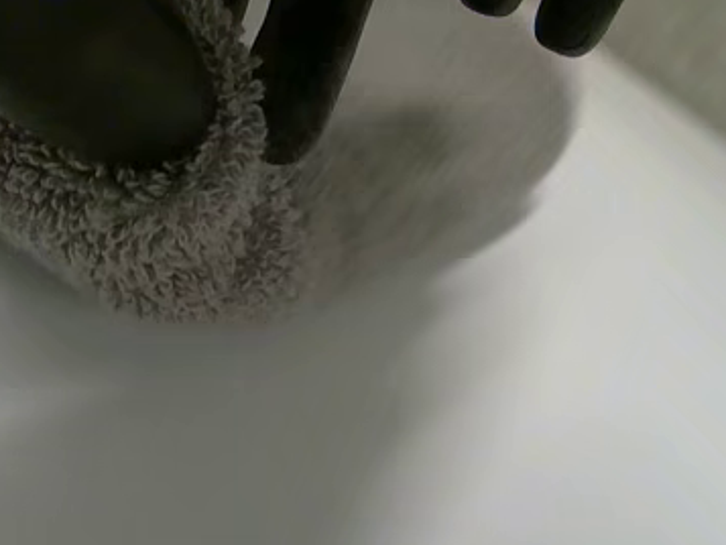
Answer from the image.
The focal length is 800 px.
[request] Estimate the real-world distance between point x=676, y=11 and point x=639, y=104. Roughly is fine.
[reply] Approximately 103 millimeters
[request] How far from the camera would you say point x=676, y=11 is? Roughly is fine.
[reply] Approximately 602 millimeters
[request] Please give distance of point x=672, y=3 from point x=676, y=78. Roughly is fine.
[reply] Approximately 55 millimeters
[request] what is distance of point x=639, y=104 to the camera
Roughly is fine.
[reply] Approximately 553 millimeters
[request] What depth would a depth sensor at the camera report for point x=676, y=78? Roughly is fine.
[reply] Approximately 614 millimeters
[request] Find the distance between point x=724, y=31 and the camera. Roughly is fine.
[reply] Approximately 589 millimeters
[request] What's the z-distance of point x=672, y=3 from the camera? Roughly is fine.
[reply] Approximately 603 millimeters
